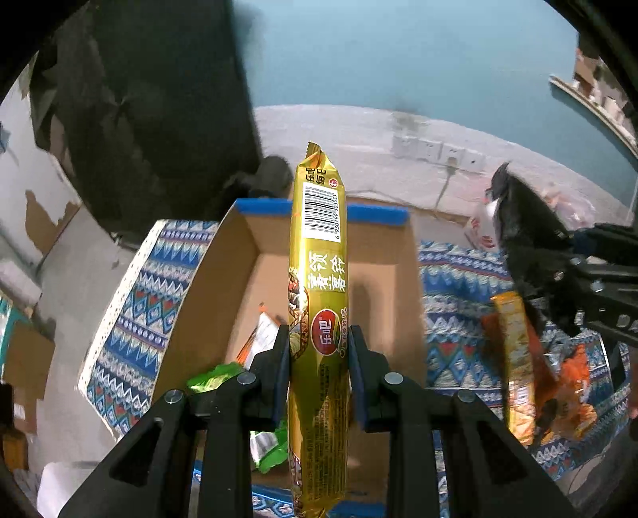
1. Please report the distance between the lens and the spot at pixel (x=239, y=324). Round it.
13 inches
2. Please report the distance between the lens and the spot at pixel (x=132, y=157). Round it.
15 inches
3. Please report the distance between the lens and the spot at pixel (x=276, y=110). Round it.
28 inches
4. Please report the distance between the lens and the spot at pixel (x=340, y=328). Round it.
4 inches
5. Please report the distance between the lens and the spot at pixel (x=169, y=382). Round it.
7 inches
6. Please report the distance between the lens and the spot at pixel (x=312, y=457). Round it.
3 inches
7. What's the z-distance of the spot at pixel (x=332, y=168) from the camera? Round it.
5 inches
